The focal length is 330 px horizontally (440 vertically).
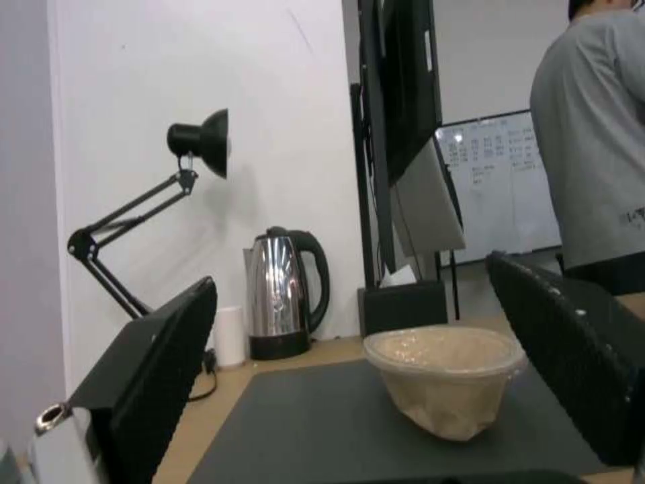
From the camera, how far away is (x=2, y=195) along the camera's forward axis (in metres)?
0.783

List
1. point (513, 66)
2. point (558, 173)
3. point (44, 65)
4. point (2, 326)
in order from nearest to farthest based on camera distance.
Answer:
point (2, 326) < point (44, 65) < point (558, 173) < point (513, 66)

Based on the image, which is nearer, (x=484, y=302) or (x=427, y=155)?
(x=427, y=155)

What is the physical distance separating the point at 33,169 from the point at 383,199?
98.0cm

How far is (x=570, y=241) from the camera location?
1.183 metres

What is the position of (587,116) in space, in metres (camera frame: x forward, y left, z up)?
(1.117, -0.912, 0.331)

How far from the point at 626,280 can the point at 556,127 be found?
1.561ft

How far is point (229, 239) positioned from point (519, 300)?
88.3cm

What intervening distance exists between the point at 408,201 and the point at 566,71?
0.965 meters

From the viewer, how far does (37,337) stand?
82.8 centimetres

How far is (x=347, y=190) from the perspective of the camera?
92.0 cm

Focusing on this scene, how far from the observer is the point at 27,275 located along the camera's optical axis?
816 mm

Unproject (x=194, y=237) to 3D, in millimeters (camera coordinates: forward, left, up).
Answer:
(928, 367, 15)

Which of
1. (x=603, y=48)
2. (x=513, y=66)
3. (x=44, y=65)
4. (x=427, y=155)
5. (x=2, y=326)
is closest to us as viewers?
(x=2, y=326)

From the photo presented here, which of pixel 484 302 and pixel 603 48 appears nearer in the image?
pixel 603 48

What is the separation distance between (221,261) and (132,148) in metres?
0.361

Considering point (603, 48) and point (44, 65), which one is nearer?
point (44, 65)

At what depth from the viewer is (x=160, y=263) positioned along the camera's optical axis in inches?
36.55

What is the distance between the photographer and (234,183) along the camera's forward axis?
0.929 m

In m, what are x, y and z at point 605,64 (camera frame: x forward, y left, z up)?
(1.078, -0.940, 0.448)

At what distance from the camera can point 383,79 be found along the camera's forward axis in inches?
44.42

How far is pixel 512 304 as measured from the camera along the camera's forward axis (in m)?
0.110

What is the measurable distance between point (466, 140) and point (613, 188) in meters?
1.787
